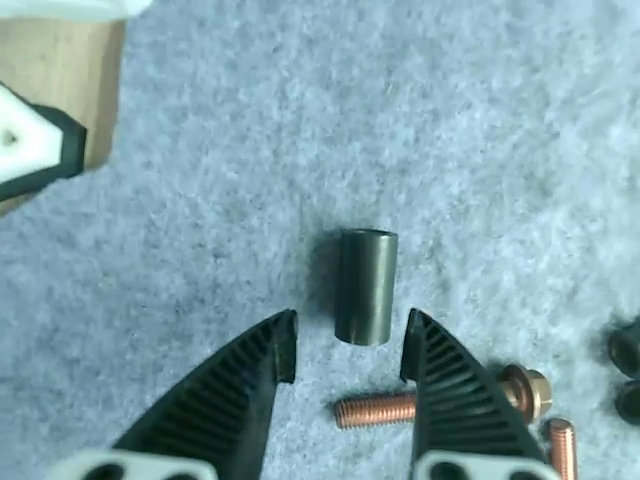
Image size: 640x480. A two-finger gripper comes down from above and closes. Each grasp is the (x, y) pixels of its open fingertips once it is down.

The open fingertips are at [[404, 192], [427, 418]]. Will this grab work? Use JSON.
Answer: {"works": false, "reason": "slips"}

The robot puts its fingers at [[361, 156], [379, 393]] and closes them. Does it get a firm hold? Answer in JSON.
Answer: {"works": true}

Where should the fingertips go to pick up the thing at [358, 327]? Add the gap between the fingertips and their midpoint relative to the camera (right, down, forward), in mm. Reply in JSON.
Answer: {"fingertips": [[300, 280], [417, 282]], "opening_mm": 39, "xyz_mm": [9, 13, 145]}

